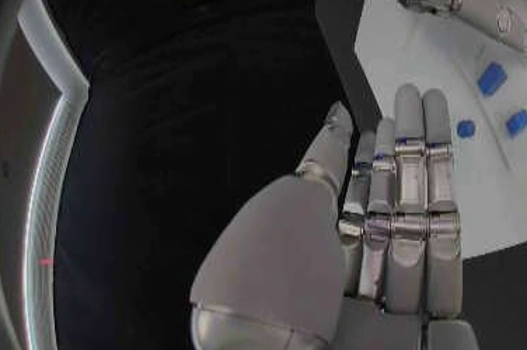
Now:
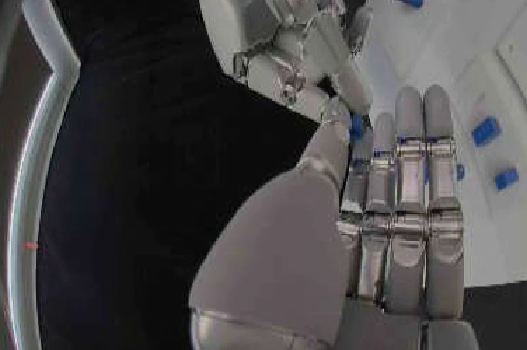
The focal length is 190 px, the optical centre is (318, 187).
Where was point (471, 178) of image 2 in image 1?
[481, 130]
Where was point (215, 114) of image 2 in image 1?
[222, 118]
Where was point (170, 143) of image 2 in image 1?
[180, 151]
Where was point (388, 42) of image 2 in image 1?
[386, 17]
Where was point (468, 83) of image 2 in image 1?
[467, 37]
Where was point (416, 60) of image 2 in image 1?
[415, 28]
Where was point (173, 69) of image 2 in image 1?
[178, 80]
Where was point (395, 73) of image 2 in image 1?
[396, 45]
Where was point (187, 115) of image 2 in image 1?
[195, 122]
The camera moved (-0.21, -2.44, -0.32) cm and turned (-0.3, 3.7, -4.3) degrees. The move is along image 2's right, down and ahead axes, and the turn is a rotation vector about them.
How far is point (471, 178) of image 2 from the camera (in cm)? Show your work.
Same point in image 1: (481, 130)
Lens distortion: too large to triangulate
Depth: about 14.7 cm
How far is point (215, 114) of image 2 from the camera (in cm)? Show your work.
Same point in image 1: (222, 118)
Lens distortion: too large to triangulate
Depth: about 67.0 cm
